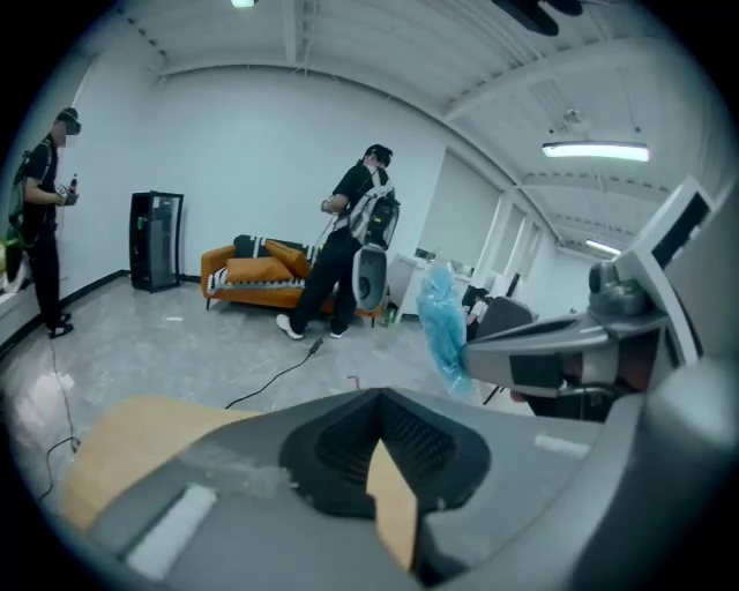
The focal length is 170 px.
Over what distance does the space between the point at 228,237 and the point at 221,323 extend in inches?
39.96

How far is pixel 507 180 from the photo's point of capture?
2119 millimetres

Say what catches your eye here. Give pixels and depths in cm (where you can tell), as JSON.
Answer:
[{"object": "backpack", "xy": [378, 217], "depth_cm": 114.9}, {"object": "standing person", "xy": [46, 221]}, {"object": "black cabinet", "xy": [156, 239]}, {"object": "orange sofa", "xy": [256, 296], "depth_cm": 127.1}]

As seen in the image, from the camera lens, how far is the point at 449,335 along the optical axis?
139 millimetres

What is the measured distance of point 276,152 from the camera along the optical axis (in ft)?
4.260

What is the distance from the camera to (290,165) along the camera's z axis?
55.25 inches

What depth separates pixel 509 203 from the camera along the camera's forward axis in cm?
229.1

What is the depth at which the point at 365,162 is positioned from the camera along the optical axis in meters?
1.076

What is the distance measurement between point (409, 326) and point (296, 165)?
220.4 centimetres

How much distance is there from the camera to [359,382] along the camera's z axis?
1.098m

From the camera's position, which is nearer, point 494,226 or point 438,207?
point 438,207

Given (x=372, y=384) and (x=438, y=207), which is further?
(x=438, y=207)

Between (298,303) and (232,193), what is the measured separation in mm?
1453

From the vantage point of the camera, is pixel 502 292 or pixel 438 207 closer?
pixel 438 207

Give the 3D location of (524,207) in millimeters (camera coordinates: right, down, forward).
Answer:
(2806, -1802, 2424)

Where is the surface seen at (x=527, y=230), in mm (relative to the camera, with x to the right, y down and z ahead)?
(3021, -1449, 2667)

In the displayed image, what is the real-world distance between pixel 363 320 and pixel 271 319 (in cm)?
93.8

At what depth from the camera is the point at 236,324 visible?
1.197m
